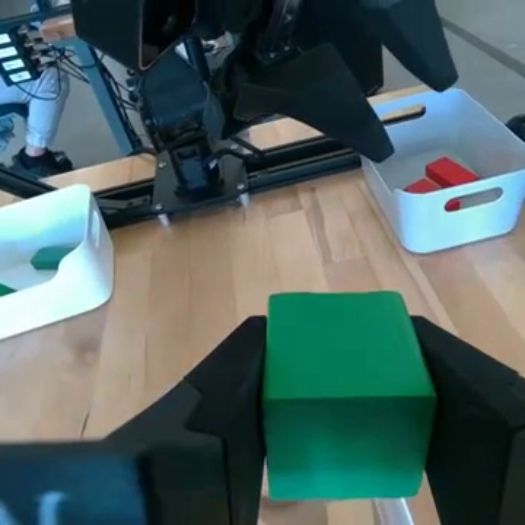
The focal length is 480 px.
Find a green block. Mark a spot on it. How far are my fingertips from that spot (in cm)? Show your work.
Where the fingertips would meet: pixel (343, 340), depth ~ 10.9 cm
Green block: pixel (347, 388), depth ~ 8.2 cm
Forward = object depth - fingertip depth = 8.2 - 10.9 = -2.7 cm
Right of the fingertips ~ -0.2 cm
Down from the fingertips ~ 0.4 cm
Distance = sqrt(forward**2 + right**2 + down**2) = sqrt((-2.7)**2 + (-0.2)**2 + 0.4**2) = 2.7 cm
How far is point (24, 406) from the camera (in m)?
0.435
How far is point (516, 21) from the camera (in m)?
2.946
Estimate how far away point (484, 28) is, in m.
2.954
